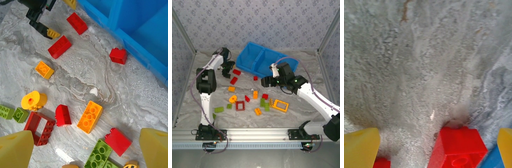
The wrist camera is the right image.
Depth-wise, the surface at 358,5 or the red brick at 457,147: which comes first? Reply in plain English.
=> The surface at 358,5 is closer to the camera.
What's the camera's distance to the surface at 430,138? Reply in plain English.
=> Close to 4.4 inches.
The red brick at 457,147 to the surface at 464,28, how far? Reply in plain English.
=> That's roughly 2.9 inches.
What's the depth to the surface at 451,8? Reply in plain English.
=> It's 2.4 inches away.
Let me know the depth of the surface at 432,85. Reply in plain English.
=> Depth: 3.3 inches.
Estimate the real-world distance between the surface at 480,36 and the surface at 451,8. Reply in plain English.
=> About 0.8 inches, straight-line.
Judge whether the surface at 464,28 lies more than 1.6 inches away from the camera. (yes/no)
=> Yes
